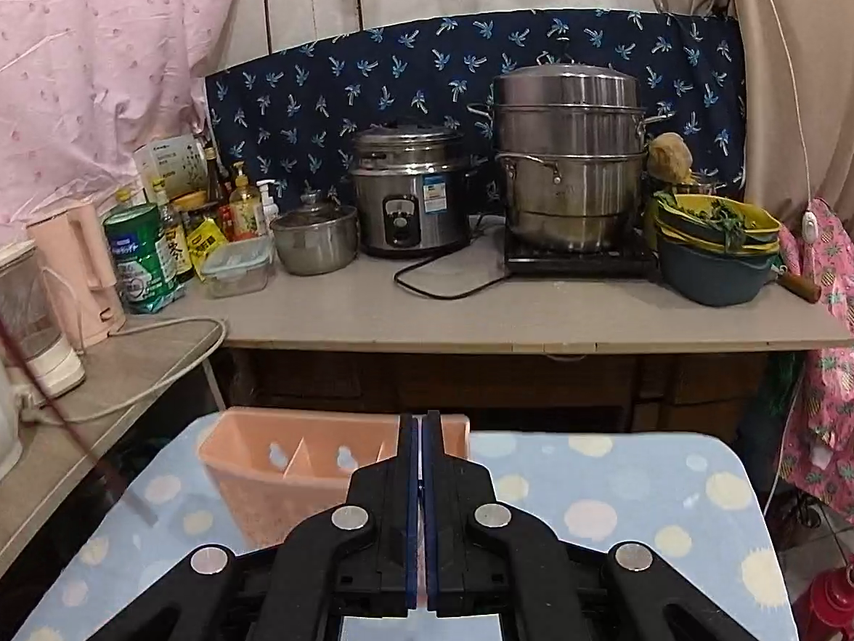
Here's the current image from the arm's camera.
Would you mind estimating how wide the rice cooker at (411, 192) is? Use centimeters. around 22.8 cm
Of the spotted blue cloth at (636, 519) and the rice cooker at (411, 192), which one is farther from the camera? the rice cooker
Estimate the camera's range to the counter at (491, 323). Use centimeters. around 65.3 cm
